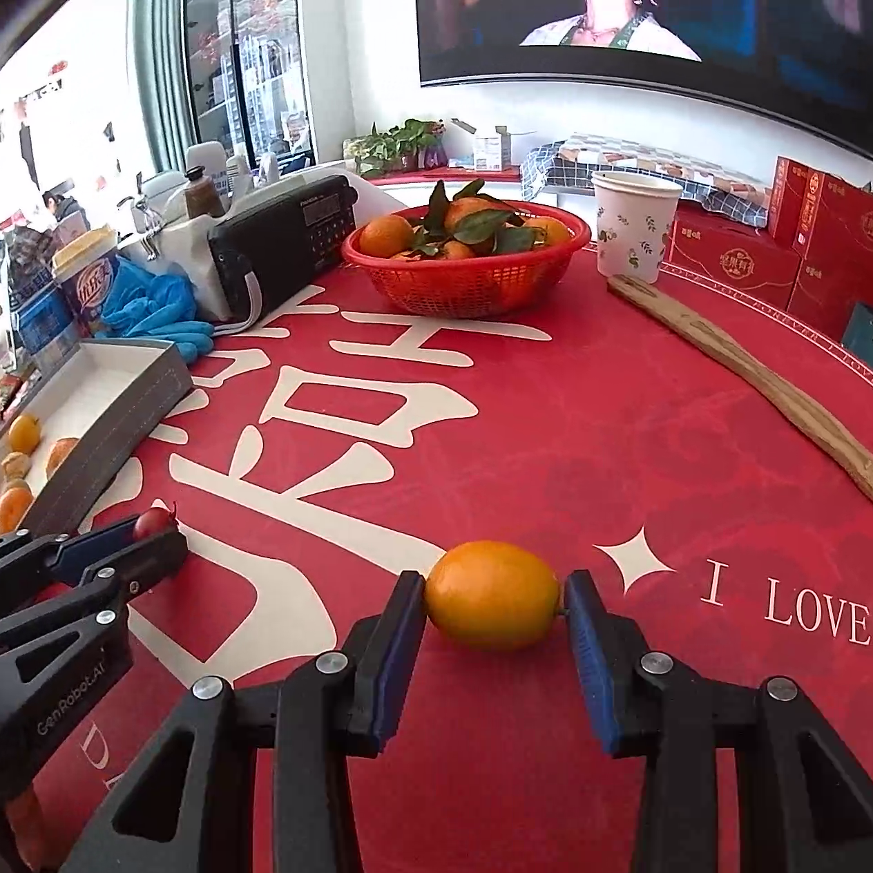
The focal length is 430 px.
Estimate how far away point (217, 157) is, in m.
0.218
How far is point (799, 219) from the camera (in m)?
0.866
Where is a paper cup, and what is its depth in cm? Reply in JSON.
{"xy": [635, 204], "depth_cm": 24.6}
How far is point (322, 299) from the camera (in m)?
0.298
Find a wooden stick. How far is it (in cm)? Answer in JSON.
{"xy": [800, 409], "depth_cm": 18.4}
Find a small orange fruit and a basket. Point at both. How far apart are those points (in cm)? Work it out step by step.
Small orange fruit: at (489, 593), depth ≈ 10.3 cm
Basket: at (496, 285), depth ≈ 22.5 cm
Offset in the image plane ≈ 13.6 cm
Depth offset = 22.5 - 10.3 = 12.2 cm
Total distance = √(offset in the image plane² + depth offset²) = √(13.6² + 12.2²) = 18.3 cm
